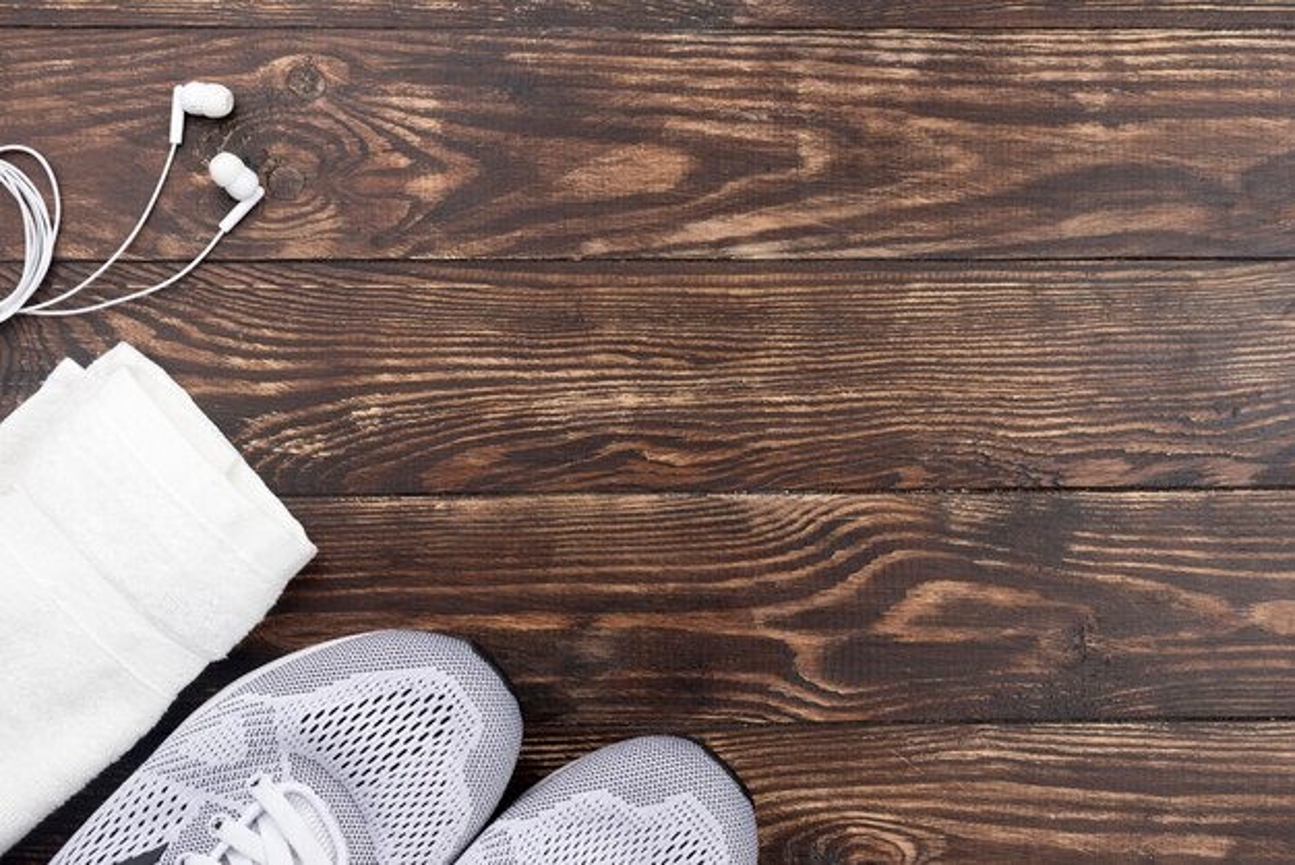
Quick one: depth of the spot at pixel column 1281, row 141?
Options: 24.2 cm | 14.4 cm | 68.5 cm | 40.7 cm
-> 68.5 cm
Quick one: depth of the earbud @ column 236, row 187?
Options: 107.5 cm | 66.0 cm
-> 66.0 cm
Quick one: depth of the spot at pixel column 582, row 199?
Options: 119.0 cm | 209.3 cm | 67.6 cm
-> 67.6 cm
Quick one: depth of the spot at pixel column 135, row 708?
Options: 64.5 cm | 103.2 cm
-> 64.5 cm
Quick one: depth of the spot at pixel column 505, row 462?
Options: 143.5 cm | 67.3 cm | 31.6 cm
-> 67.3 cm
